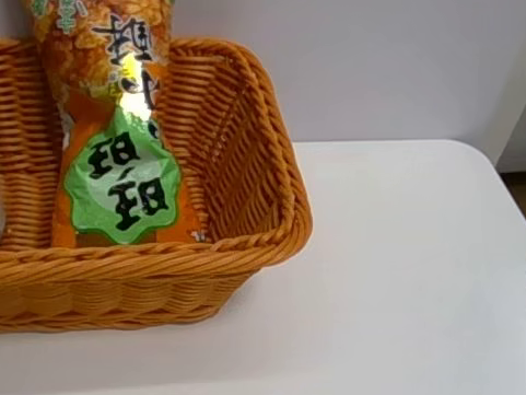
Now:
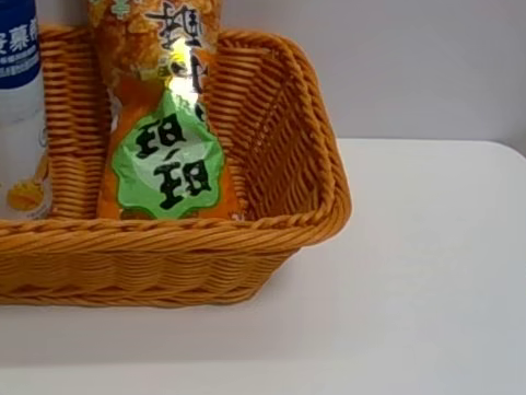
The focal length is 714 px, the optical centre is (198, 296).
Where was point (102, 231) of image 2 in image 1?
[56, 261]
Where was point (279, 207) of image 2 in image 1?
[239, 221]
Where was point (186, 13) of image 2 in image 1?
[135, 26]
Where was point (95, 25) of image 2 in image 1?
[41, 40]
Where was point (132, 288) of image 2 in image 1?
[92, 312]
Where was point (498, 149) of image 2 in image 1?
[457, 148]
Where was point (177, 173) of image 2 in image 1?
[133, 192]
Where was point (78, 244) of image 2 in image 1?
[32, 276]
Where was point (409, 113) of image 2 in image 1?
[367, 114]
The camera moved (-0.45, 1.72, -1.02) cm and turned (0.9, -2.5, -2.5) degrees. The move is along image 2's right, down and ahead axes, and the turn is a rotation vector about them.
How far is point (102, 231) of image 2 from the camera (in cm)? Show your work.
Match in image 1: (56, 261)
Lens distortion: small
Without the rotation = (56, 261) rotated by (-0.9, 2.5, 2.5) degrees = (90, 267)
Disparity in y = 267 − 231 = 36 px
Pixels from centre = 267 − 296 = -29 px
Depth = (focal length × move down − pixels from centre × move ahead) / disparity = (714 × 1.72 − (-29) × (-1.02)) / 36 = (1228.08 − 29.58) / 36 = 1198.5 / 36 = 33.3 cm
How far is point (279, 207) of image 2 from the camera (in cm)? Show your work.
Match in image 1: (239, 221)
Lens distortion: small
Without the rotation = (239, 221) rotated by (-0.9, 2.5, 2.5) degrees = (273, 235)
Disparity in y = 235 − 207 = 28 px
Pixels from centre = 235 − 296 = -61 px
Depth = (focal length × move down − pixels from centre × move ahead) / disparity = (714 × 1.72 − (-61) × (-1.02)) / 28 = (1228.08 − 62.22) / 28 = 1165.86 / 28 = 41.6 cm
